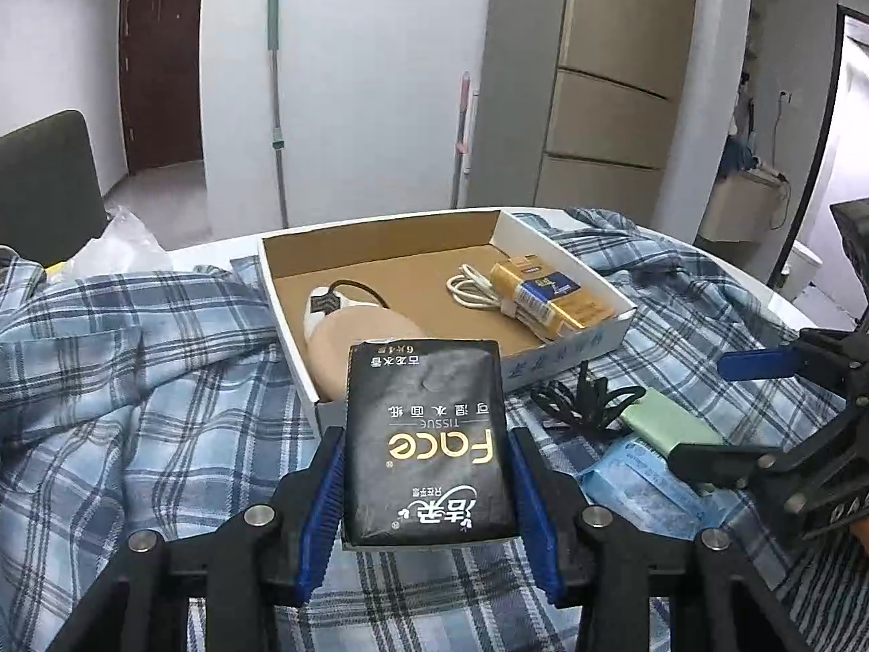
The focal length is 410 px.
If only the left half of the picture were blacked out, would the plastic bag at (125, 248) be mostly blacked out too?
yes

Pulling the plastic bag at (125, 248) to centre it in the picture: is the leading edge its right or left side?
right

